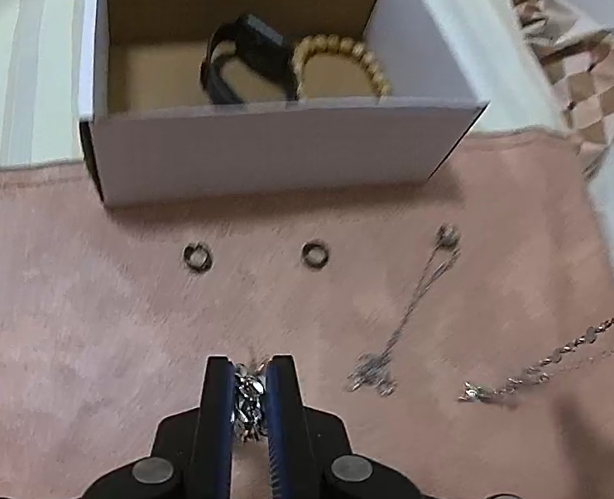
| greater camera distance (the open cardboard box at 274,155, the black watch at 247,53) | The black watch. |
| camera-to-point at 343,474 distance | 8.0 cm. |
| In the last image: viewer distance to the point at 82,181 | 23.7 cm. |
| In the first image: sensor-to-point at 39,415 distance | 18.8 cm. |
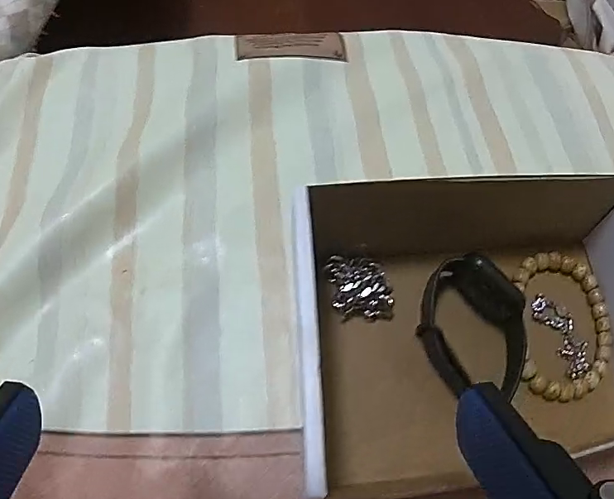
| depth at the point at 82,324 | 24.5 cm. |
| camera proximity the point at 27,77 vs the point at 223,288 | The point at 223,288. |
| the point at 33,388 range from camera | 22.8 cm. |
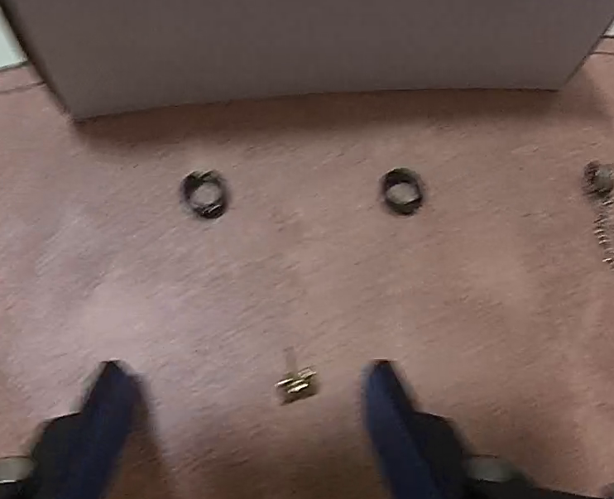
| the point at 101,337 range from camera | 12.6 cm. |
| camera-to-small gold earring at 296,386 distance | 12.8 cm. |
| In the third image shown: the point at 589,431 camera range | 13.1 cm. |
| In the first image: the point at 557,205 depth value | 31.1 cm. |
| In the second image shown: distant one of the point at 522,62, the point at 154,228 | The point at 522,62. |
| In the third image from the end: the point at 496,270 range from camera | 27.7 cm. |
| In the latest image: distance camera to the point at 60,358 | 12.3 cm. |
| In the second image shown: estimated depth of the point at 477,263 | 23.0 cm. |
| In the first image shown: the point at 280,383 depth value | 10.9 cm. |
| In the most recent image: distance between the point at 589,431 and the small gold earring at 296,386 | 9.3 cm. |
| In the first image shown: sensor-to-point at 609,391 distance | 26.3 cm. |
